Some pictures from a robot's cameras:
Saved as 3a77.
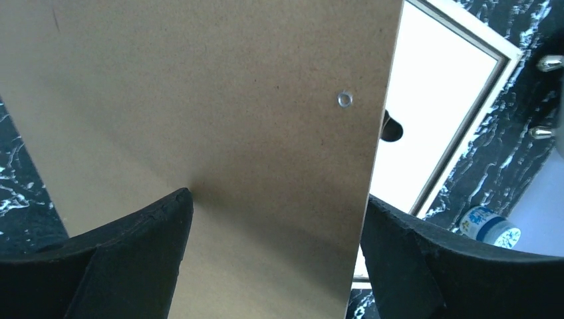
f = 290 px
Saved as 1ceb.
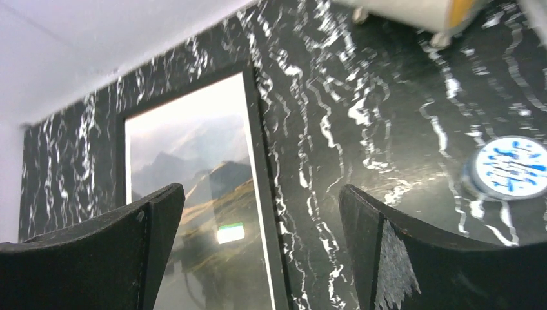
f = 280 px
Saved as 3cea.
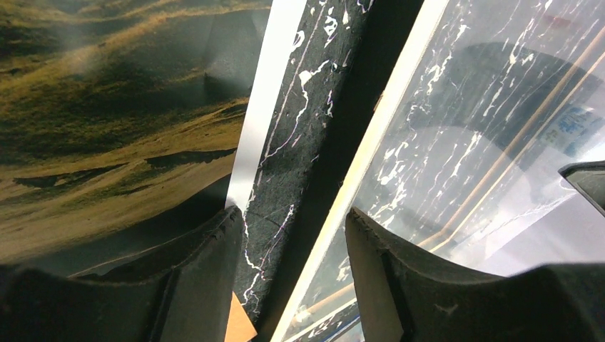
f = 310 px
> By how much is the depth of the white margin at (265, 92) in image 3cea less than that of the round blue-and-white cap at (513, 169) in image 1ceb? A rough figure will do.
16 centimeters
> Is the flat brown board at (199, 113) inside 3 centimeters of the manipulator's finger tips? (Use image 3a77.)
no
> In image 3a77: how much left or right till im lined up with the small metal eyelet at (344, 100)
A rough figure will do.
2 centimeters right
